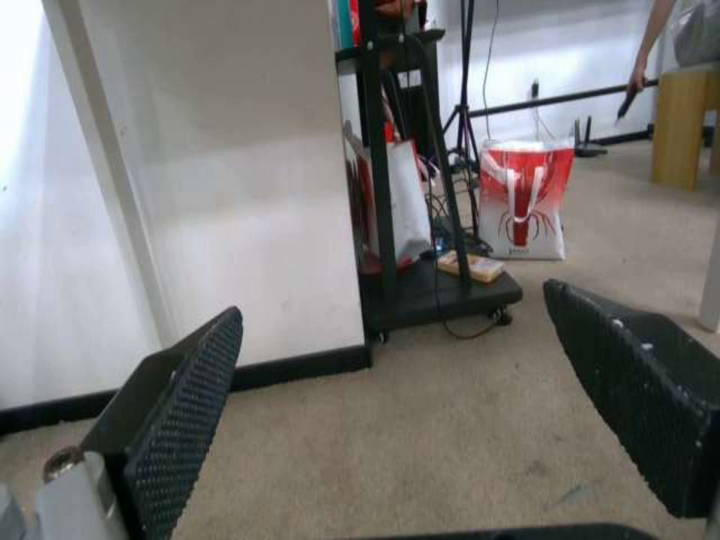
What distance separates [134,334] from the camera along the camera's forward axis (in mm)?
862

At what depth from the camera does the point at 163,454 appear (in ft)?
0.24

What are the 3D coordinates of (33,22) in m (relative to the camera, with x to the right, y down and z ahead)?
(-0.627, -0.364, 0.679)

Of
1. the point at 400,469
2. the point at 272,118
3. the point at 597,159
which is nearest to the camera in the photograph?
the point at 400,469

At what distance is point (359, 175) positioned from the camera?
1104mm

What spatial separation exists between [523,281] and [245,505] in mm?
950

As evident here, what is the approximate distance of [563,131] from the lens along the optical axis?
282.3 cm

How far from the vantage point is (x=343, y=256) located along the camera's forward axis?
839 millimetres

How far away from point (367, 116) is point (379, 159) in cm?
8.3

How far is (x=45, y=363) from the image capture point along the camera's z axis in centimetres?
86.6

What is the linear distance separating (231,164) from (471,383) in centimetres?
62.8

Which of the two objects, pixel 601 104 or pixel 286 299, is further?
pixel 601 104

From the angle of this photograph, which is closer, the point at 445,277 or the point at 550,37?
the point at 445,277

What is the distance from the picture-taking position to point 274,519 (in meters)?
0.60

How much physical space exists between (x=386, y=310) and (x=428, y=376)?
0.18 metres

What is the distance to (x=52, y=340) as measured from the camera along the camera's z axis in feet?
2.80

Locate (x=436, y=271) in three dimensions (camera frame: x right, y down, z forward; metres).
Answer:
(0.222, -0.011, 1.096)

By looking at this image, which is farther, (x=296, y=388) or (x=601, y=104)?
(x=601, y=104)

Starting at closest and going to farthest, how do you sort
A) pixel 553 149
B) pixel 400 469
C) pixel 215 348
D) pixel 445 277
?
pixel 215 348
pixel 400 469
pixel 445 277
pixel 553 149

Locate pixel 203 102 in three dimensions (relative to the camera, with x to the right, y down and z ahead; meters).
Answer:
(-0.322, -0.265, 0.731)

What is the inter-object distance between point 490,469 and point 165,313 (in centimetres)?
70.3

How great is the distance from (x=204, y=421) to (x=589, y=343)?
101mm

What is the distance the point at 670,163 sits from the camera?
69.45 inches
